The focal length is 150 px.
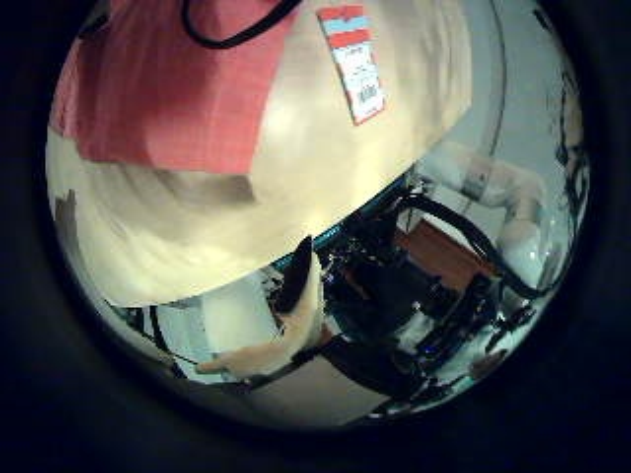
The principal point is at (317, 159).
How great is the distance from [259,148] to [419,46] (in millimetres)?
208

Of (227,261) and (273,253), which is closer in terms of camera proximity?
(227,261)

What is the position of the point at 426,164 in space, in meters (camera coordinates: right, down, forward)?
(0.231, 0.010, 0.272)

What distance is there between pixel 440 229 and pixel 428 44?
1.629m

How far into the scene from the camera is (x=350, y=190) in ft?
0.491

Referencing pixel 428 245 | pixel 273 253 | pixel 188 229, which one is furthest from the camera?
pixel 428 245

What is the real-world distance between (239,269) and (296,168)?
0.121m

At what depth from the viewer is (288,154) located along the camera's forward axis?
101mm

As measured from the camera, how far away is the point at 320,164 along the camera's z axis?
0.118 m

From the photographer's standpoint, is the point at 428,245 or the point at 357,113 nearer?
the point at 357,113

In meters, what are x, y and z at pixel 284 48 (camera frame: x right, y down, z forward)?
(-0.019, -0.065, 0.073)

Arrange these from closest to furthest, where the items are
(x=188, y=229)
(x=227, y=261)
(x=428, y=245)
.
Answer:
1. (x=188, y=229)
2. (x=227, y=261)
3. (x=428, y=245)

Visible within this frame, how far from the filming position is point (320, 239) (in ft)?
0.799

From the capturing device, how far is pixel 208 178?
7.9 centimetres

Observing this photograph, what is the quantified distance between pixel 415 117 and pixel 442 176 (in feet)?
0.567

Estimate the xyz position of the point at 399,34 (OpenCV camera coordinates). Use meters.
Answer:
(0.082, -0.126, 0.108)

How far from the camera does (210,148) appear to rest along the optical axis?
63 millimetres

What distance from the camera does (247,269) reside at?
0.398 feet

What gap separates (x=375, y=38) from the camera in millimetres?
98

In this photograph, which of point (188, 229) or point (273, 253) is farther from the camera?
point (273, 253)

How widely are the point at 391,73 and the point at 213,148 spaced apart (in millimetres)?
154

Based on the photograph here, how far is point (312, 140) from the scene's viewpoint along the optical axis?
0.107 meters

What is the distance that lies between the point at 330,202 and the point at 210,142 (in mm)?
113
